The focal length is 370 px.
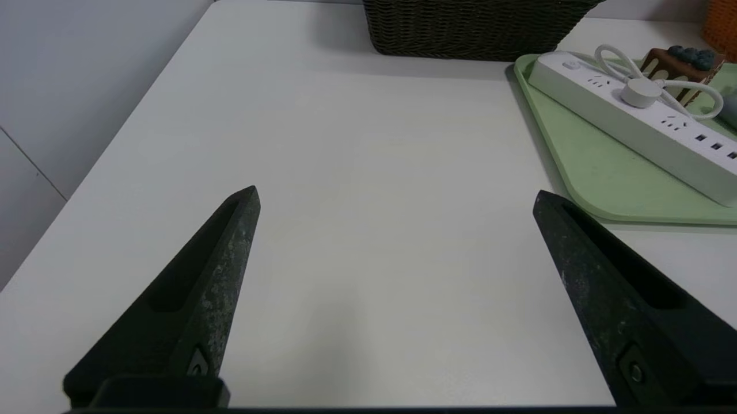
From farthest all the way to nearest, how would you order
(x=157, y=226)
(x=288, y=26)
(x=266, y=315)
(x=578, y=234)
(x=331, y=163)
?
1. (x=288, y=26)
2. (x=331, y=163)
3. (x=157, y=226)
4. (x=266, y=315)
5. (x=578, y=234)

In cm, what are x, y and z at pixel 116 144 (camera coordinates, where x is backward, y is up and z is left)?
(-34.3, 6.1, 23.5)

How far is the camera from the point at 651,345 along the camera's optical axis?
70 mm

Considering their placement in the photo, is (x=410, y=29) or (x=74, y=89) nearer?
(x=74, y=89)

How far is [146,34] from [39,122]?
0.187 m

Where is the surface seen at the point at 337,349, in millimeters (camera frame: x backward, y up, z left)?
(-230, -87, 19)

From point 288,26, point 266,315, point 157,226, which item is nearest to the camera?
point 266,315

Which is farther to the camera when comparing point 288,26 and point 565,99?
point 288,26

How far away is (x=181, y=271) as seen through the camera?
3.22 inches

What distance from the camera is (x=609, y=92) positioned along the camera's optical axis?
0.371m

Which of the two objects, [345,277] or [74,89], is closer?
[345,277]

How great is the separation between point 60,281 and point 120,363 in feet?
0.845

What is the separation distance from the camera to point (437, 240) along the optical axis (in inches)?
11.22

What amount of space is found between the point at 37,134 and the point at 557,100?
0.498 meters

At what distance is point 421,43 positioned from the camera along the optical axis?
1.481 ft

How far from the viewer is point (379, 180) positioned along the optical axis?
0.324 meters

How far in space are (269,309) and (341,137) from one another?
18.2cm

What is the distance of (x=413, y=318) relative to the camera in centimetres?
24.5

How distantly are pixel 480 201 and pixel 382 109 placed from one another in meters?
0.150

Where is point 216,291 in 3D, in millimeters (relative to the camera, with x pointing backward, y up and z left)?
(-84, -19, 35)

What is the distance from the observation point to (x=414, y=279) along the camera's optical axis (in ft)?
0.863

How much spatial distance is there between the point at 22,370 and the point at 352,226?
0.220 m

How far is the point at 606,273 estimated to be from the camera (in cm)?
8.3
